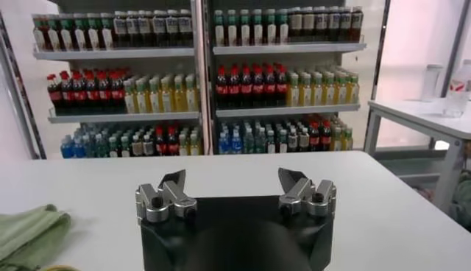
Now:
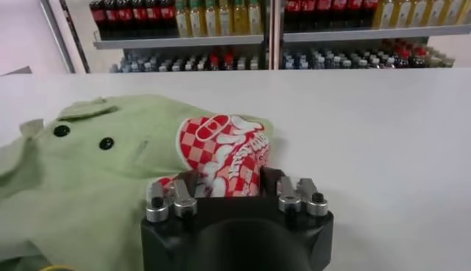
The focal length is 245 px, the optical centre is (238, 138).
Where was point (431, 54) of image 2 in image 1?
[335, 125]
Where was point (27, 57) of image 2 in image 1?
out of view
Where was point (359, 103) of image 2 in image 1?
[201, 185]
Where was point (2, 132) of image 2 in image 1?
out of view
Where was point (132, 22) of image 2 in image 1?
[85, 102]
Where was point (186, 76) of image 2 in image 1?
[98, 163]
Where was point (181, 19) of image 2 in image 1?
[129, 99]
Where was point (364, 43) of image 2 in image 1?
[288, 115]
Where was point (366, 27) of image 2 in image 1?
[281, 105]
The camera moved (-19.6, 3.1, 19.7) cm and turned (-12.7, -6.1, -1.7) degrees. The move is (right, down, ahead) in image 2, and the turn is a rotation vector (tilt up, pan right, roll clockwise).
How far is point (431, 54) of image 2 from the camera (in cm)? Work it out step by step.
In image 1: (335, 125)
Lens distortion: small
With the camera's turn undone = (335, 125) rotated by (12.7, 6.1, 1.7) degrees = (372, 70)
Parallax in x = 372 − 431 = -59 px
Pixels from centre = 372 − 238 = 134 px
Depth = (focal length × move right − pixels from centre × move ahead) ÷ parallax = (245 × (-19.6) − 134 × 19.7) ÷ (-59) = (-4802 − 2639.8) ÷ (-59) = -7441.8 ÷ (-59) = 126.1 cm
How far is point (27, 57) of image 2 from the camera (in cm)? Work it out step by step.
In image 1: out of view, so can't triangulate
Depth ≈ 201.4 cm
